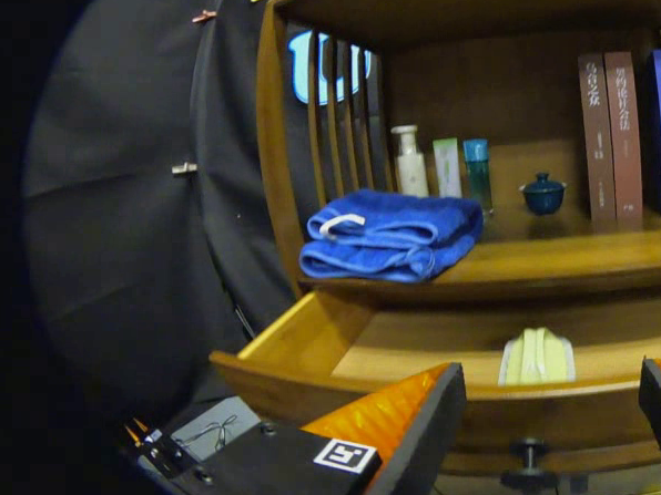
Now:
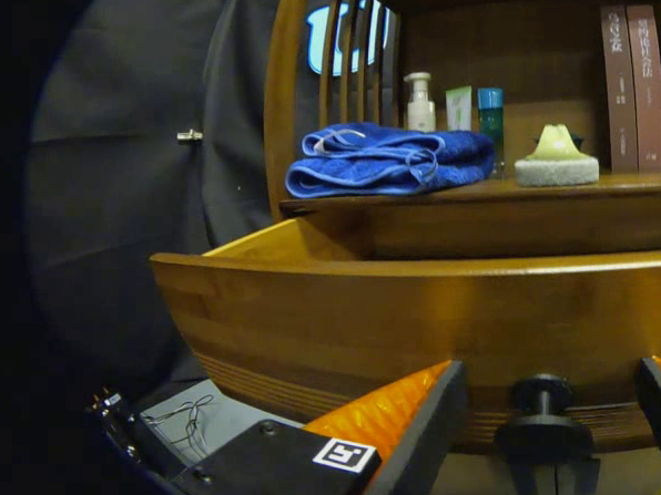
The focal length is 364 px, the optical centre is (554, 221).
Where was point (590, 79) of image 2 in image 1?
[571, 118]
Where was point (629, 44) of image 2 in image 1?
[607, 96]
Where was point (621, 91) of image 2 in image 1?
[599, 146]
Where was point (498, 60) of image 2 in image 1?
[480, 100]
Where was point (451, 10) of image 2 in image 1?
[431, 48]
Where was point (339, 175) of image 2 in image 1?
[348, 260]
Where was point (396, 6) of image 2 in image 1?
[376, 47]
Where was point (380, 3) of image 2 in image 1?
[360, 48]
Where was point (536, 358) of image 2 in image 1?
[522, 434]
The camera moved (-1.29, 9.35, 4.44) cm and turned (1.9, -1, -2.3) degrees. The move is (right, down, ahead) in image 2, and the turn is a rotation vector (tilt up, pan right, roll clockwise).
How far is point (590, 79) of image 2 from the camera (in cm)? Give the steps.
Match in image 1: (571, 118)
Lens distortion: too large to triangulate
Estimated depth: about 57.8 cm
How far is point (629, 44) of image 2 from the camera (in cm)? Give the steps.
Match in image 1: (607, 96)
Lens distortion: too large to triangulate
Estimated depth: about 41.4 cm
